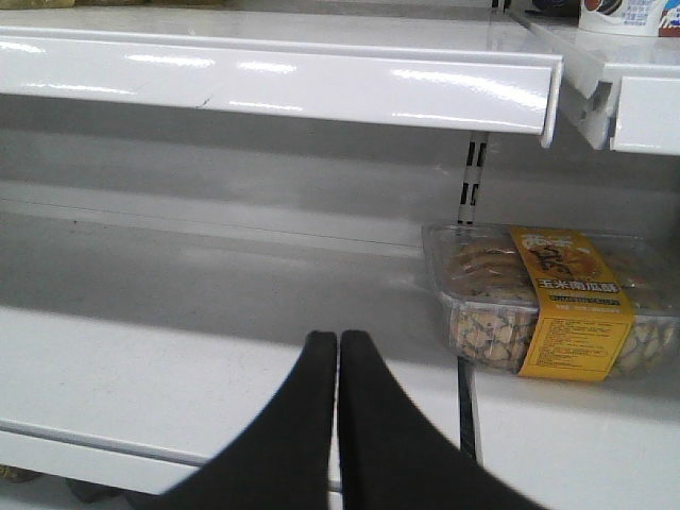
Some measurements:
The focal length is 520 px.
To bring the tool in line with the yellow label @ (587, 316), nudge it right.
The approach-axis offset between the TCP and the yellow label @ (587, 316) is 0.264 m.
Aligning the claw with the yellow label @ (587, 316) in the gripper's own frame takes 0.199 m right and 0.139 m down.
